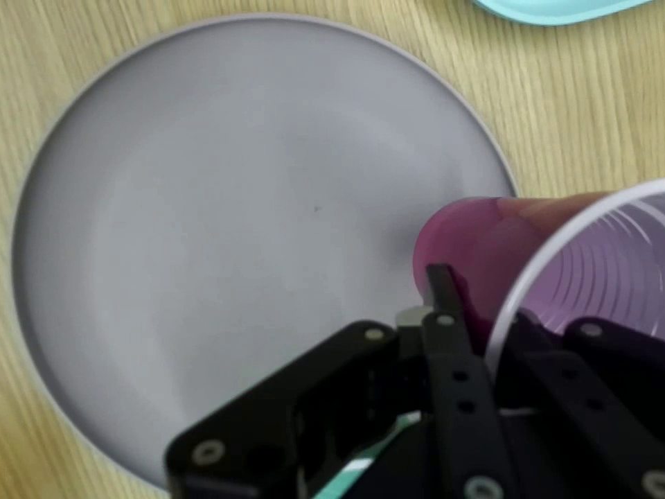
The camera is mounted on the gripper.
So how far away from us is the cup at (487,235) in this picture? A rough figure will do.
about 15 centimeters

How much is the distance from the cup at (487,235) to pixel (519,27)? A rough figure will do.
about 16 centimeters

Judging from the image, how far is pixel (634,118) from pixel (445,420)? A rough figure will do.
about 25 centimeters

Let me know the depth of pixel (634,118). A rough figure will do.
about 27 centimeters

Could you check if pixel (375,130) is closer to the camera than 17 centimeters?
no

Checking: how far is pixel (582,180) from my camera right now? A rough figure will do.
about 27 centimeters

